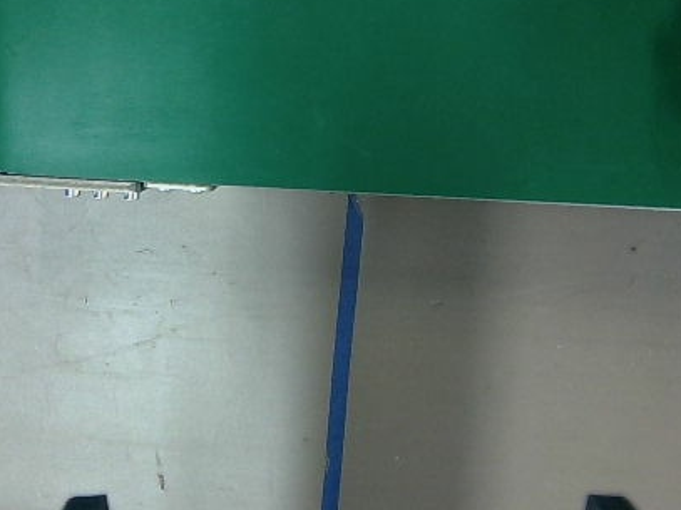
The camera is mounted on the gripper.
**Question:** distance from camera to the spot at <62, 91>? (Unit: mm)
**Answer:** 352 mm.

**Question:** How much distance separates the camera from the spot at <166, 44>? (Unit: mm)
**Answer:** 352 mm.

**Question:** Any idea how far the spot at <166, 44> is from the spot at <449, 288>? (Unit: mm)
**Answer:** 210 mm.

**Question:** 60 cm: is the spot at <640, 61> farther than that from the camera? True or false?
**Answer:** False.

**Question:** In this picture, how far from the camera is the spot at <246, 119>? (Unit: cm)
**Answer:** 36.0 cm.

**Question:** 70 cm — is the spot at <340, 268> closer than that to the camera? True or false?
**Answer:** True.

